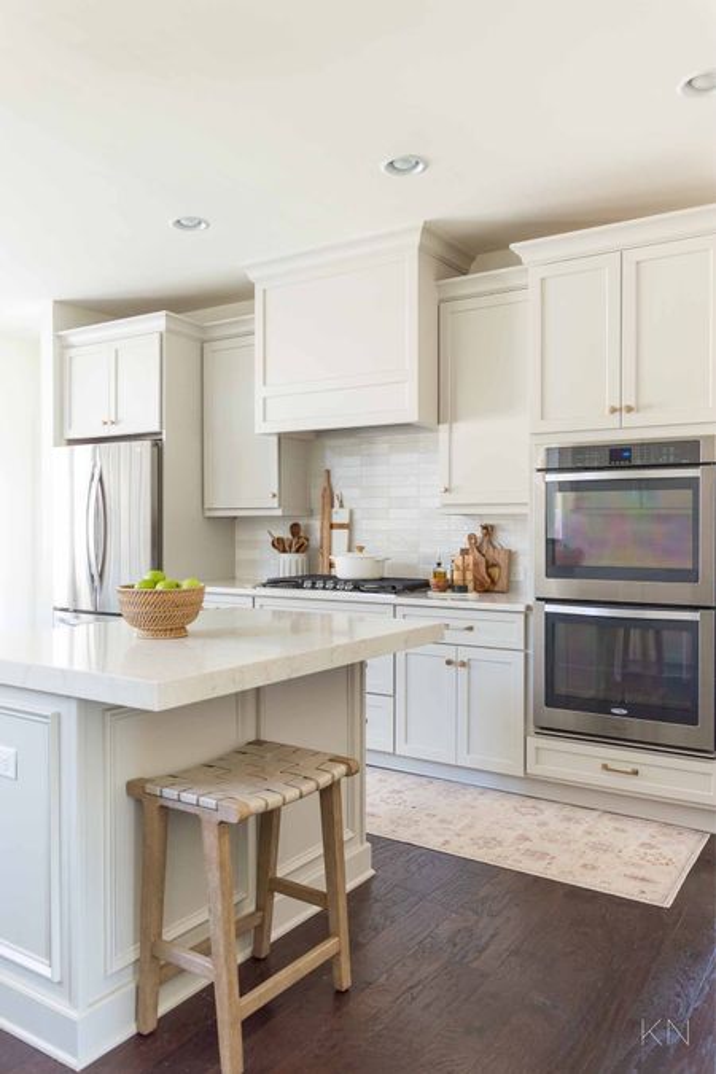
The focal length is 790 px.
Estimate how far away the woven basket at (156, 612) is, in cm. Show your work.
Endpoints: (119, 605), (203, 606)
Actual size ~ 23.0 cm
Size in pixels = sqrt((203 - 119)**2 + (606 - 605)**2) = 84 px
Depth = focal length * actual size / size in pixels = 790 * 23.0 / 84 = 216.3 cm
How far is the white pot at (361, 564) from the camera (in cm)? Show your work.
Endpoints: (332, 566), (385, 566)
Actual size ~ 28.0 cm
Size in pixels = 385 - 332 = 53 px
Depth = focal length * actual size / size in pixels = 790 * 28.0 / 53 = 417.4 cm
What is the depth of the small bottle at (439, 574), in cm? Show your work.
Endpoints: (438, 557), (440, 592)
Actual size ~ 17.7 cm
Size in pixels = sqrt((440 - 438)**2 + (592 - 557)**2) = 35 px
Depth = focal length * actual size / size in pixels = 790 * 17.7 / 35 = 399.5 cm
